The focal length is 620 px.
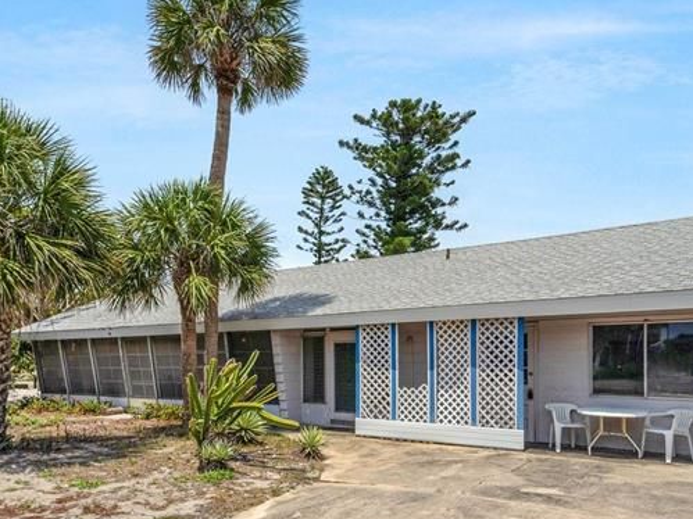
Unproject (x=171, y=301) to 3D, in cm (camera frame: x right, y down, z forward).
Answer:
(-492, 121, 1681)

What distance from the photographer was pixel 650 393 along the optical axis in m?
10.9

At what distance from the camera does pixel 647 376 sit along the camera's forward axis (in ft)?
35.9

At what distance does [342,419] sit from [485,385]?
13.0ft

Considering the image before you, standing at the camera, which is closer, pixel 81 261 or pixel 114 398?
pixel 81 261

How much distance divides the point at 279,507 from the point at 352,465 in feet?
8.89

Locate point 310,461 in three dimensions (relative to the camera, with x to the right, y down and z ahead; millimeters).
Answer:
(-615, 3360, 9905)

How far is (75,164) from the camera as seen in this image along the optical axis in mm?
10068

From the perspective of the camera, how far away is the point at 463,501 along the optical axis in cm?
730

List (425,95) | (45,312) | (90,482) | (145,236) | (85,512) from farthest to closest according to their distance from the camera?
(425,95)
(145,236)
(45,312)
(90,482)
(85,512)

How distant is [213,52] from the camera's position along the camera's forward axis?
1300 cm

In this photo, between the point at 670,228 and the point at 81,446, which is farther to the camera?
the point at 670,228

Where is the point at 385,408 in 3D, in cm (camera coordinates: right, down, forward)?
(76, 309, 1256)

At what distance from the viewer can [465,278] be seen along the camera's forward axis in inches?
520

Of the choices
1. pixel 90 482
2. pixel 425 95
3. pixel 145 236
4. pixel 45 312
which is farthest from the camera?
pixel 425 95

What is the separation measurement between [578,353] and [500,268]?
253 centimetres

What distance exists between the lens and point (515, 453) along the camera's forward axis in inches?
420

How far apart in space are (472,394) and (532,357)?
4.77 ft

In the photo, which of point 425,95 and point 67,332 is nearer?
point 67,332

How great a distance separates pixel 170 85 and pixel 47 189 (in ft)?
17.3

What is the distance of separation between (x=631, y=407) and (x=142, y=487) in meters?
8.18

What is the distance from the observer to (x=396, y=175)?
1313 inches

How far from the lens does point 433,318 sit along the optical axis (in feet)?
38.3
